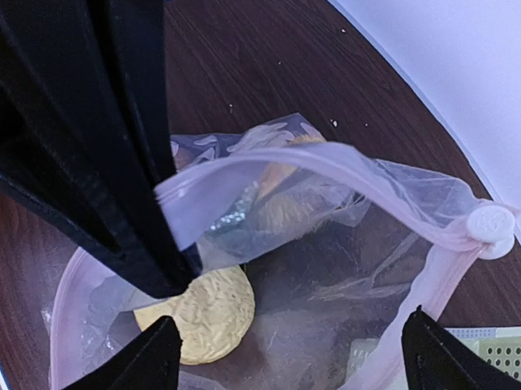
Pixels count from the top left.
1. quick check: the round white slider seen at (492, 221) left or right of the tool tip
Right.
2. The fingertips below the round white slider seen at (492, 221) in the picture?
Yes.
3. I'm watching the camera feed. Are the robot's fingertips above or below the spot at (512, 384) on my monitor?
Above.
